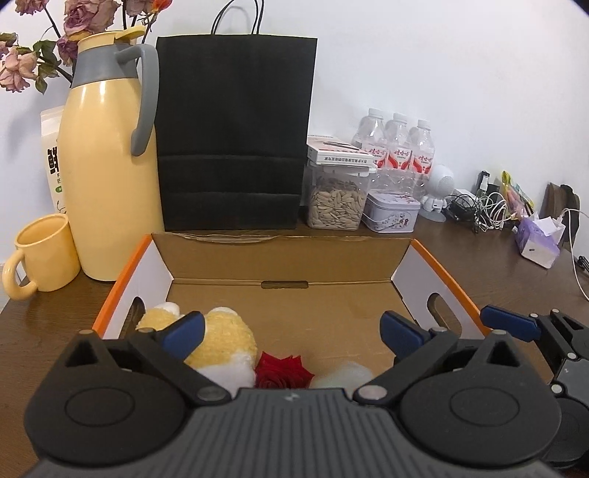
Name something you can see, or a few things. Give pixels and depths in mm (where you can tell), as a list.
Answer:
- yellow mug [41, 254]
- black paper bag [232, 140]: 399 mm
- yellow jug [107, 184]: 252 mm
- tin [392, 211]: 490 mm
- tissue pack [538, 239]
- seed jar [337, 202]: 466 mm

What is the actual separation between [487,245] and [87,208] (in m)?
0.741

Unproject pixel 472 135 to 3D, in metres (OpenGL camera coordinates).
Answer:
(0.485, 0.299, -0.581)

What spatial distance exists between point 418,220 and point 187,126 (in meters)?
0.517

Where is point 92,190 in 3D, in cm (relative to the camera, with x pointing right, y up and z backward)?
(-22.7, 6.3, -24.7)

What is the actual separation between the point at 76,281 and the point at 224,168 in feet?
0.940

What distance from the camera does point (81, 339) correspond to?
0.072 meters

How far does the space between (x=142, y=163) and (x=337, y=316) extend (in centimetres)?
28.9

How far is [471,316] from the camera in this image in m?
0.220

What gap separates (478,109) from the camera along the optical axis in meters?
0.545

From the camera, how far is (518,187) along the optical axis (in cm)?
65.5

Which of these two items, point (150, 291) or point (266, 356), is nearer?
point (266, 356)

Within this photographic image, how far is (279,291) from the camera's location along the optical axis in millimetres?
331

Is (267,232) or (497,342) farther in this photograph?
(267,232)

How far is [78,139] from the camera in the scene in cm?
21.6

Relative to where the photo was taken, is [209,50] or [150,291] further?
[209,50]

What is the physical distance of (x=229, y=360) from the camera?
179mm

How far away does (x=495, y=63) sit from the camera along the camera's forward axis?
1.560ft
